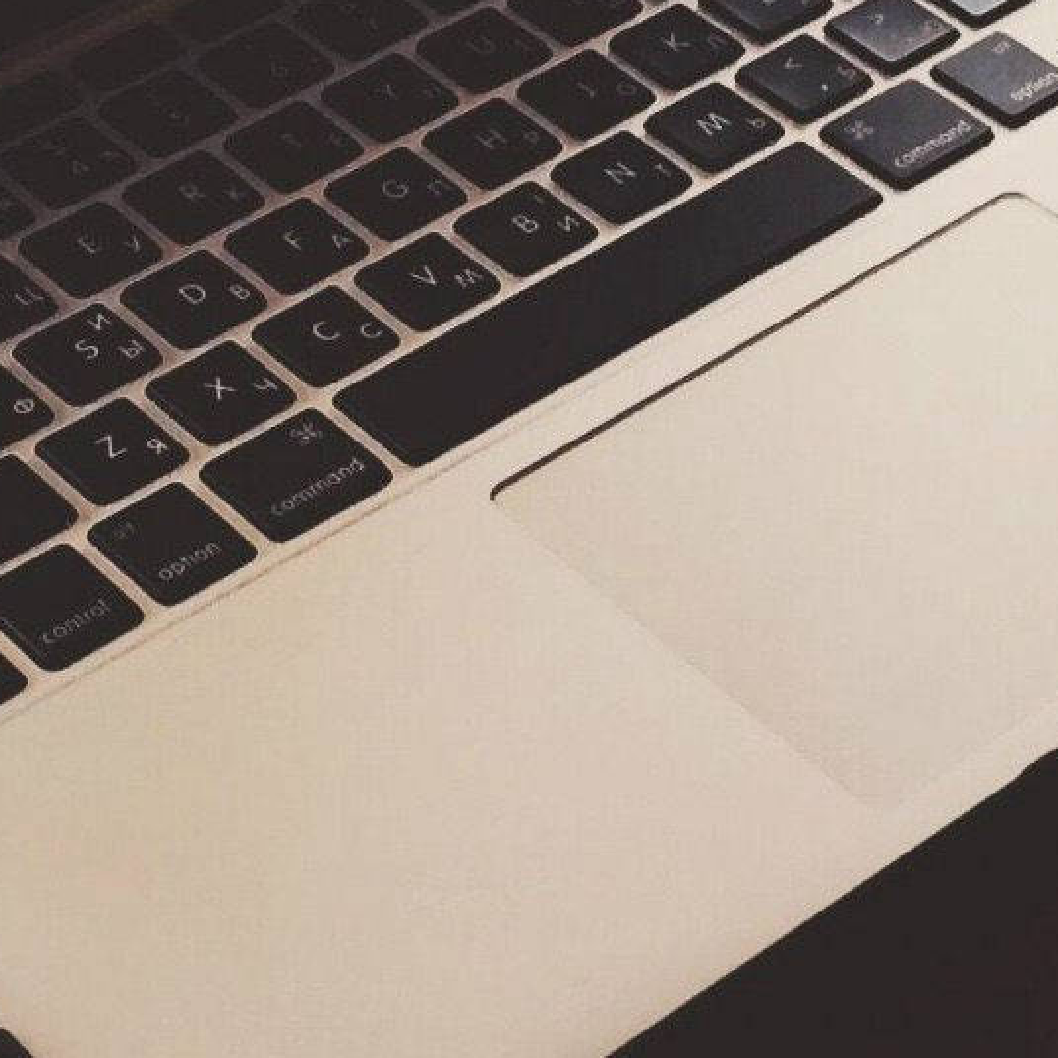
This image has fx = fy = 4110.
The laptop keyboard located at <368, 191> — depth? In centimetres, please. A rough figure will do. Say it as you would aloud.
sixty-two centimetres
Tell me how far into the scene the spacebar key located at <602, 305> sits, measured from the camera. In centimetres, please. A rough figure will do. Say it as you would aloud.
sixty centimetres
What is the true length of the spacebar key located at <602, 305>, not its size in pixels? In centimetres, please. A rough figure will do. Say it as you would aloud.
eight centimetres
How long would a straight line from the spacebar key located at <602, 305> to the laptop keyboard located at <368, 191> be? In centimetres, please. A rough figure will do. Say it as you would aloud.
four centimetres
